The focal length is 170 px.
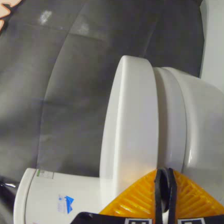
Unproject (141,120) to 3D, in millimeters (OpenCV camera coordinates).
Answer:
(24, 8, 139)

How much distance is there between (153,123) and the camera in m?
0.137

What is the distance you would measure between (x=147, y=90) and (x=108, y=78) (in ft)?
1.788

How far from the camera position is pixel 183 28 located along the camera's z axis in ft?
2.214

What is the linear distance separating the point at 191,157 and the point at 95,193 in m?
0.416

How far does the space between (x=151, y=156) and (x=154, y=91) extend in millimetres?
65

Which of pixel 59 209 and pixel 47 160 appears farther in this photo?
pixel 47 160

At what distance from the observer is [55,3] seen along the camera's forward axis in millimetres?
586

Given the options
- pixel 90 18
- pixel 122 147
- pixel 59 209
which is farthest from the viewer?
pixel 90 18

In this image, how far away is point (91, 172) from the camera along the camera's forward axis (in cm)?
74.8

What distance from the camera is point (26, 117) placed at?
0.679 m

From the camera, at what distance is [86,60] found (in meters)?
0.654

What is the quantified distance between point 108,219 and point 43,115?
684 millimetres

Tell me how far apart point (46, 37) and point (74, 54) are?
164mm

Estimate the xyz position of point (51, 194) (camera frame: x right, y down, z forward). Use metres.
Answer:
(-0.205, 0.270, 0.425)

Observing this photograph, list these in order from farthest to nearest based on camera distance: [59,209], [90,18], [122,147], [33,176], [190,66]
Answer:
[190,66]
[90,18]
[33,176]
[59,209]
[122,147]

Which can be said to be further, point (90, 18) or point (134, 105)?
point (90, 18)

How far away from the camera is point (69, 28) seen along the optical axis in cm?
62.0

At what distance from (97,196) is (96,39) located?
645mm

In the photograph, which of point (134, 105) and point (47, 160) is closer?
point (134, 105)

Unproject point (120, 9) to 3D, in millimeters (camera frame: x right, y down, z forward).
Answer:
(-3, -510, 623)

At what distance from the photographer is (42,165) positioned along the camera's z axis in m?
0.724

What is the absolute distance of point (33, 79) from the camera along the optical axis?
64.9 cm
